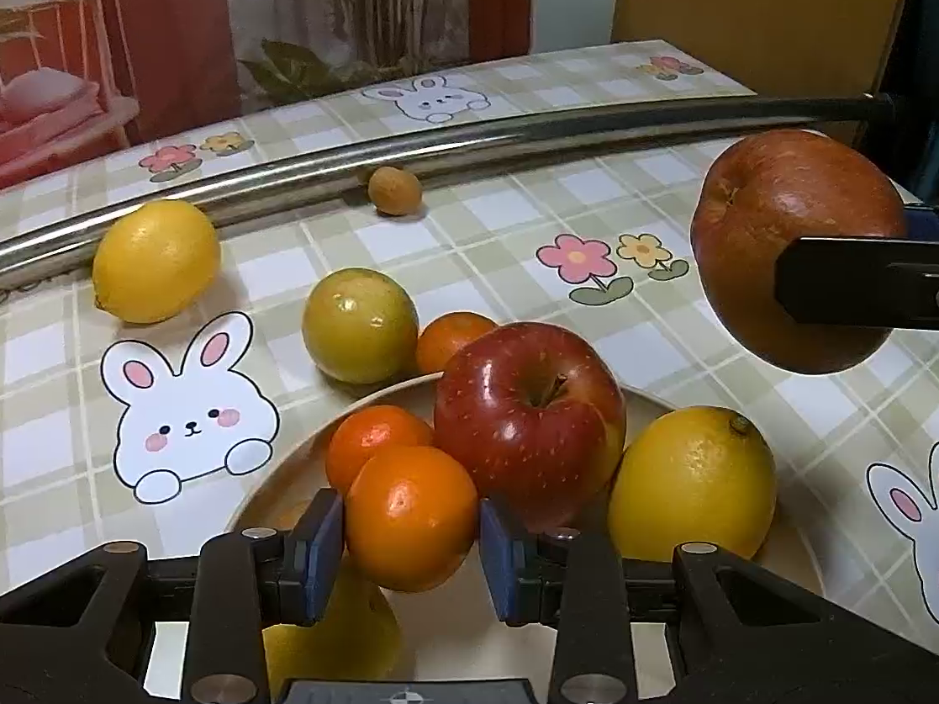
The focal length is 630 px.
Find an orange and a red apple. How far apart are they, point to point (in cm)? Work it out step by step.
Orange: at (413, 499), depth: about 13.2 cm
Red apple: at (530, 408), depth: about 17.2 cm
Gap across the image: about 3.7 cm
Depth gap = 17.2 - 13.2 = 4.0 cm
Distance = sqrt(gap across the image^2 + depth gap^2) = sqrt(3.7^2 + 4.0^2) = 5.4 cm
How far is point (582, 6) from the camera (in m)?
0.98
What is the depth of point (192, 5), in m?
0.53
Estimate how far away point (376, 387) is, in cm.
25.2
